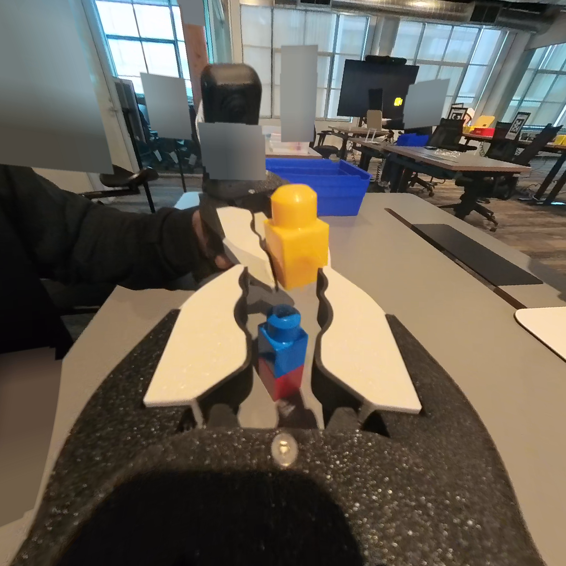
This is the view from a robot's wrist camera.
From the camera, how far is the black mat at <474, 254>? Around 479 millimetres.
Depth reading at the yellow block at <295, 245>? Around 141 millimetres.
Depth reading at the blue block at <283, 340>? Around 184 millimetres.
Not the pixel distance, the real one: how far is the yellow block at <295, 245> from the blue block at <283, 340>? Around 80 millimetres.
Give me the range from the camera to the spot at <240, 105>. Around 186 millimetres.
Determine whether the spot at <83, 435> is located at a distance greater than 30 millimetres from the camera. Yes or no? Yes.
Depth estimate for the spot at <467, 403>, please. Around 61 millimetres.
